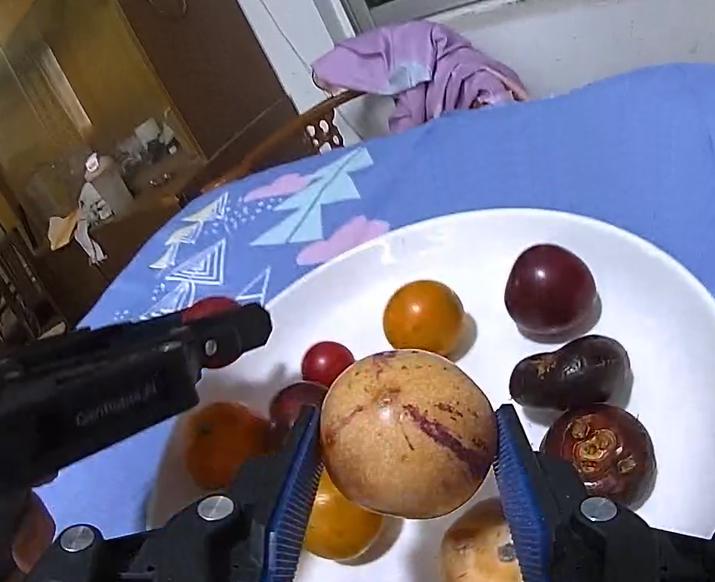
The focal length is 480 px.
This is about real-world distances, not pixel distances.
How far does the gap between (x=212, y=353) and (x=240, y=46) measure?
1.323m

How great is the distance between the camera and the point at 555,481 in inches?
3.21

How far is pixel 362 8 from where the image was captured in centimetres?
126.7

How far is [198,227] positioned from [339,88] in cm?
64.1

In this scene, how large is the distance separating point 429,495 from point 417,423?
0.68 inches

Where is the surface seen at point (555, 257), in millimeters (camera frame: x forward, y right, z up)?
(191, 83, 14)

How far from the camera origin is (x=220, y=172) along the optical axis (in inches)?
45.31

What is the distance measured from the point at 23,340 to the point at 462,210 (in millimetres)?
2149

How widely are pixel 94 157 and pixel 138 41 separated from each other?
38.2cm

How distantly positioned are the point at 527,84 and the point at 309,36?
0.627 metres

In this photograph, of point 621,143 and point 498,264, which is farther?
point 621,143

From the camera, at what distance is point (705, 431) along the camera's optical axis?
127 millimetres

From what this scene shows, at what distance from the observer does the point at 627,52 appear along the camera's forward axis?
0.943 m

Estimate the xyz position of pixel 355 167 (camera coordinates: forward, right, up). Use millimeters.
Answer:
(453, -3, 119)

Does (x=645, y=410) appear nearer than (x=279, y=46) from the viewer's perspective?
Yes

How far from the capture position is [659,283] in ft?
0.556

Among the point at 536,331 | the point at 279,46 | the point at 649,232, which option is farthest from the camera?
the point at 279,46

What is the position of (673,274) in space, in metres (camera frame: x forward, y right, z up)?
(0.164, 0.126, 0.007)

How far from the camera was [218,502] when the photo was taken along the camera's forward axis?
0.078m

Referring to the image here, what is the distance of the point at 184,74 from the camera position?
1.074 metres

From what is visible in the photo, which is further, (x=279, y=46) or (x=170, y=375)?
(x=279, y=46)

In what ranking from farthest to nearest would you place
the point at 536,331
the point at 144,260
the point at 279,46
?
the point at 279,46 → the point at 144,260 → the point at 536,331

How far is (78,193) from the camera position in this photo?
169.0 centimetres
